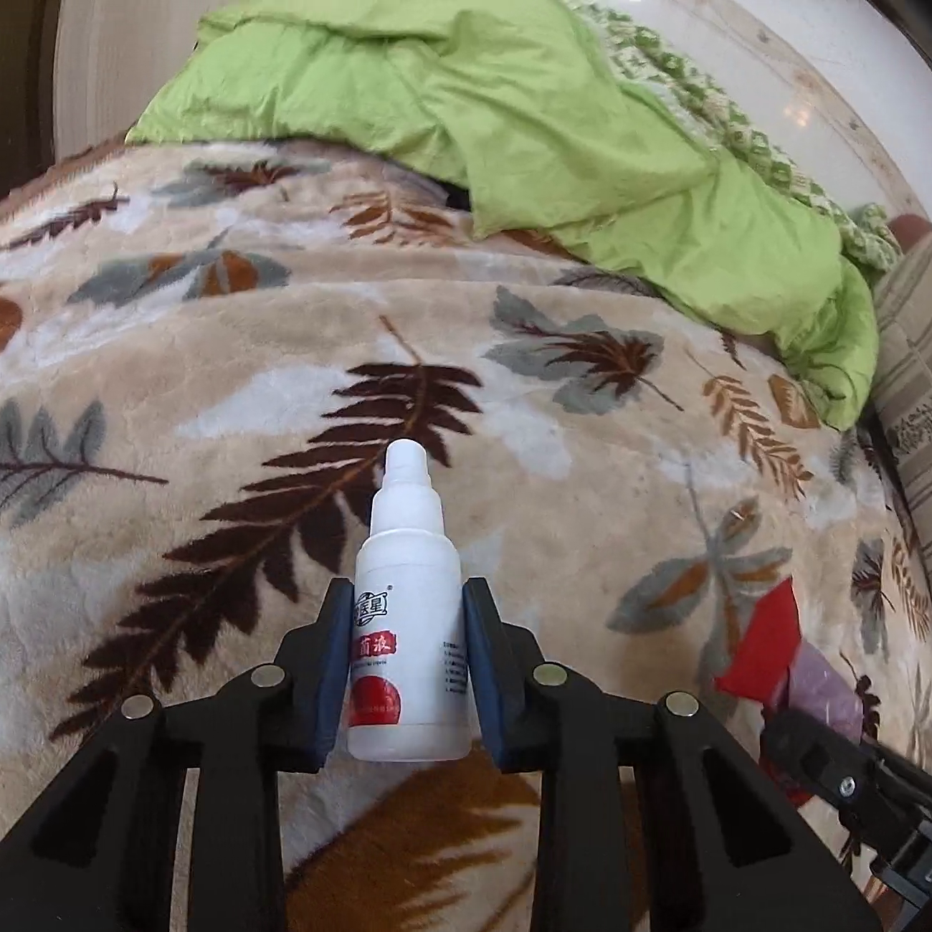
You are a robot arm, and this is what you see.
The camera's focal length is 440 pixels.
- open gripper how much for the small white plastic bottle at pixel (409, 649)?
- approximately 2.6 centimetres
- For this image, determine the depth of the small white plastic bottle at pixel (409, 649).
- approximately 9.7 centimetres
